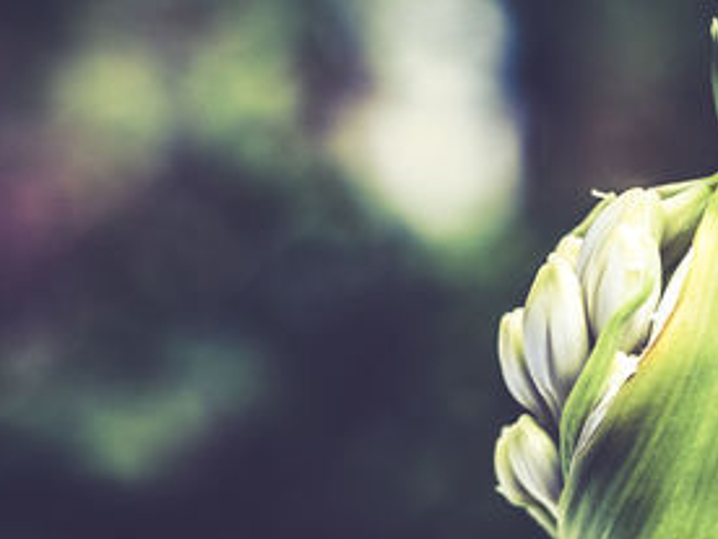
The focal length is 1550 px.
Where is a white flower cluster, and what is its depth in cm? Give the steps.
Pixel: (576, 324)
Endpoints: (503, 493), (675, 186)
Apparent size = sqrt((675 - 503)^2 + (493 - 186)^2) = 352 px
True size: about 3.2 cm
Depth = focal length * true size / apparent size = 1550 * 3.2 / 352 = 14.1 cm
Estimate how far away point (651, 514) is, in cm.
13.5
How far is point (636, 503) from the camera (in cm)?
13.5
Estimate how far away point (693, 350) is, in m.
0.133
